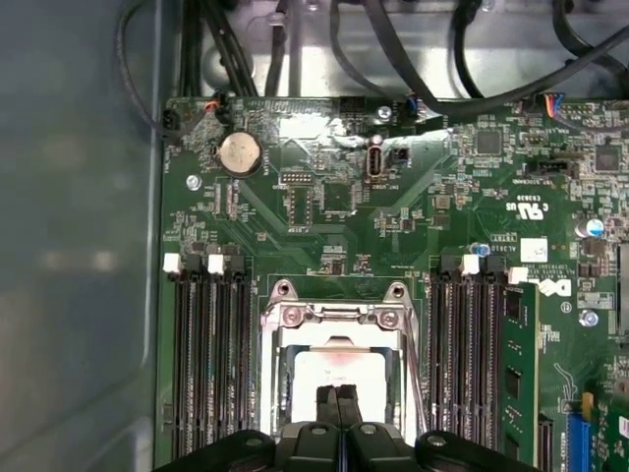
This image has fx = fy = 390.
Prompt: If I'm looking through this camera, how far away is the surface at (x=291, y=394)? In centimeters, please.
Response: About 18.8 centimeters.

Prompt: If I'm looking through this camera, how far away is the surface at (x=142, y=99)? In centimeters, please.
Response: About 18.1 centimeters.

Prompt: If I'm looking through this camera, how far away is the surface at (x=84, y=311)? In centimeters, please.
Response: About 13.9 centimeters.

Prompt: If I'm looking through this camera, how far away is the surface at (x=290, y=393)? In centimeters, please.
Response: About 18.9 centimeters.

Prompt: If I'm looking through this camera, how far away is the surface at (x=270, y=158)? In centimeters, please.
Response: About 19.6 centimeters.

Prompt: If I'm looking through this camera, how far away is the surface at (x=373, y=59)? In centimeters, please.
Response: About 21.0 centimeters.

